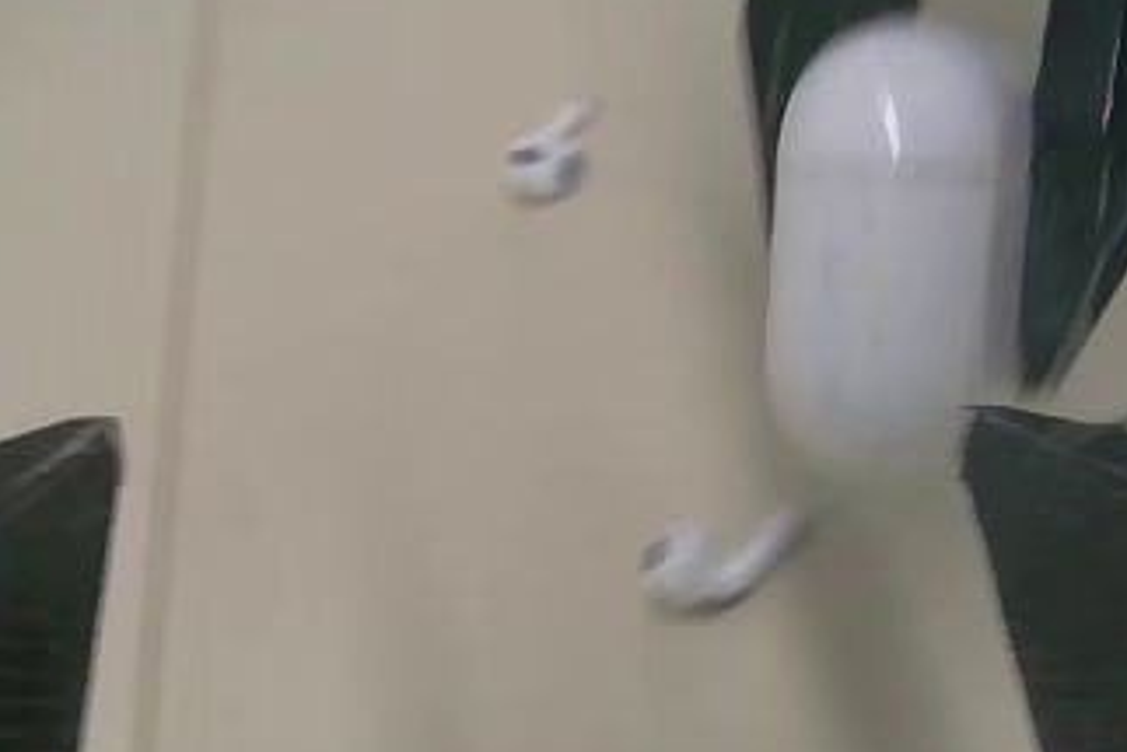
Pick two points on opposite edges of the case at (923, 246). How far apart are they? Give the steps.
True size ≈ 2.4 cm
Edges: (770, 235), (1021, 254)
Size in the image = √((1021 − 770)² + (254 − 235)²) = 252 px
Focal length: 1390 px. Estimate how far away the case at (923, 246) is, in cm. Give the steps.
Distance = focal length × true size ÷ size in the image = 1390 × 2.4 ÷ 252 = 13.2 cm
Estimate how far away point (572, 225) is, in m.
0.32
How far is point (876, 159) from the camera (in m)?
0.13
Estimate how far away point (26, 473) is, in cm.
8.2
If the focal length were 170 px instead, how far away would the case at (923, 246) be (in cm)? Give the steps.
Distance = focal length × true size ÷ size in the image = 170 × 2.4 ÷ 252 = 1.6 cm
